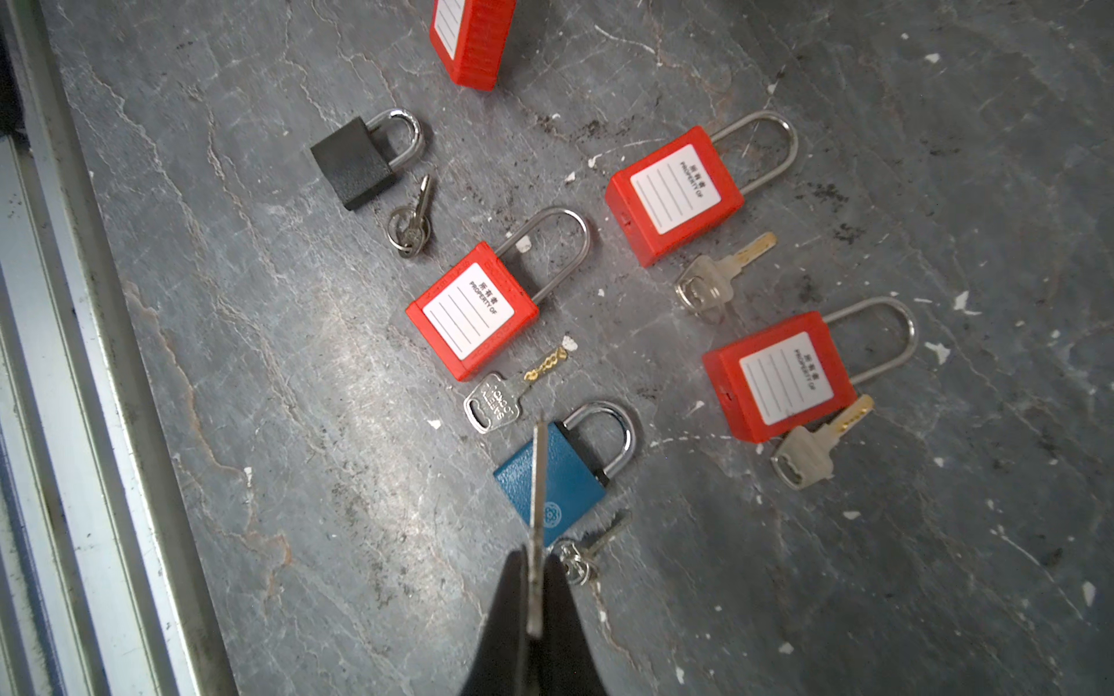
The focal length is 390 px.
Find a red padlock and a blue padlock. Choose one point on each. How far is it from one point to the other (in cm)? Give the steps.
Red padlock: pixel (675, 194), depth ≈ 16.8 cm
Blue padlock: pixel (574, 486), depth ≈ 16.6 cm
Difference across the image ≈ 12.4 cm
Depth difference = 16.8 - 16.6 = 0.2 cm
Total distance = √(difference across the image² + depth difference²) = √(12.4² + 0.2²) = 12.4 cm
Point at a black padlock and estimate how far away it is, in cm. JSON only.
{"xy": [357, 170], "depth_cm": 18.3}
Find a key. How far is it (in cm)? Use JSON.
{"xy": [802, 455], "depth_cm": 17.5}
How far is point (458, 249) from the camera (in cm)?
19.1
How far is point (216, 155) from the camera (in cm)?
19.9
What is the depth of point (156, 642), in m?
0.182
